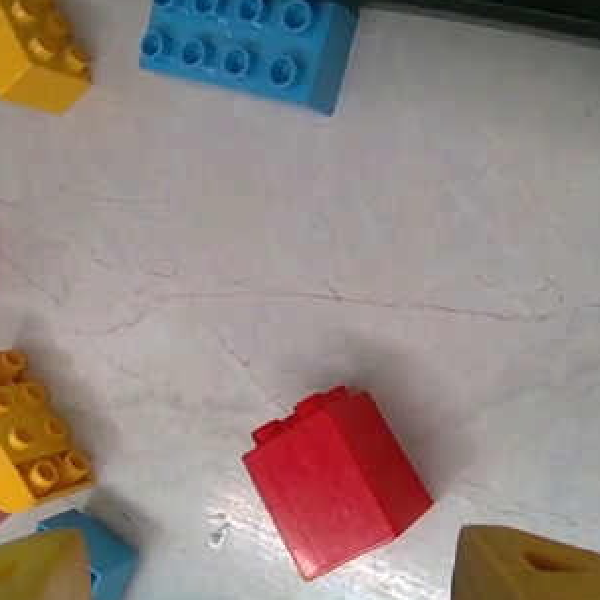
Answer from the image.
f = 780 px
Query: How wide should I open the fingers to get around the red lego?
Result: 4.3 cm
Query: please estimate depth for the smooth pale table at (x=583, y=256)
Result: Close to 20.6 cm.
